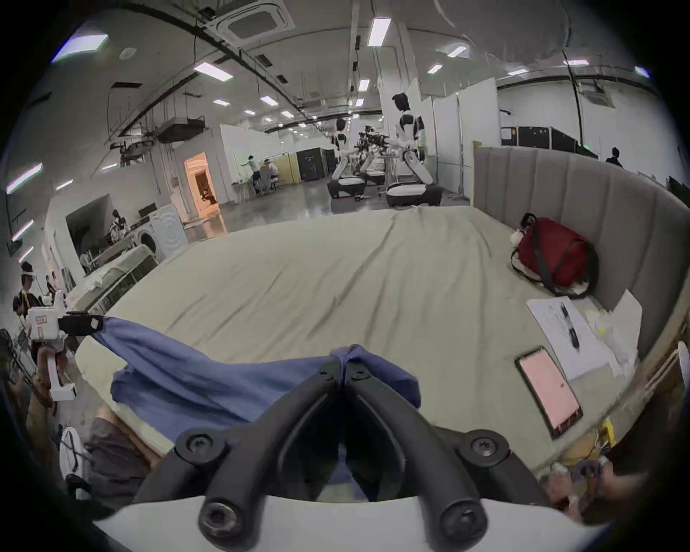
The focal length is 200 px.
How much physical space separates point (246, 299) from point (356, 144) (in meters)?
3.96

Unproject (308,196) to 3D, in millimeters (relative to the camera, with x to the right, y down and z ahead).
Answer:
(-896, -1919, 4629)

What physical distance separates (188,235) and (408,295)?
5267 mm

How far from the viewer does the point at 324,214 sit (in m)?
3.02

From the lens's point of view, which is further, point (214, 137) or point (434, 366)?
point (214, 137)

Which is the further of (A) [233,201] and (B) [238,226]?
(A) [233,201]

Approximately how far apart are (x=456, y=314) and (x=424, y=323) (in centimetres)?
7.3

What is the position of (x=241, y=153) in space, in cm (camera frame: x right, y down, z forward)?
(-385.7, -455.4, 607.3)

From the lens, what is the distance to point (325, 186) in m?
5.59

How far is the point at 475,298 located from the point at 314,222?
2.782 ft

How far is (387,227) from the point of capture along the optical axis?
2.625 feet

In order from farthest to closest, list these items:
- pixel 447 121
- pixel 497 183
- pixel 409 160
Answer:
pixel 447 121 → pixel 409 160 → pixel 497 183

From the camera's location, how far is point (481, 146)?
29.71 inches

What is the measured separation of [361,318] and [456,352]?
0.19 m

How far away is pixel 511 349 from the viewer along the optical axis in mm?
261

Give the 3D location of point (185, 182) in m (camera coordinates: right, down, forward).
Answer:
(-5.958, -3.518, 5.532)

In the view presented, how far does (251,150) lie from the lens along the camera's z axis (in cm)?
633.3

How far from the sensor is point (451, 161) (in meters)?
2.84

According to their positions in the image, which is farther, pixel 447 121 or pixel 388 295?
pixel 447 121

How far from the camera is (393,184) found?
250.3 centimetres

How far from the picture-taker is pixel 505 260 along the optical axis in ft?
1.57

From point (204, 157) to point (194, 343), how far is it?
8091mm

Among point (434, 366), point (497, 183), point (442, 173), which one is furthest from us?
point (442, 173)
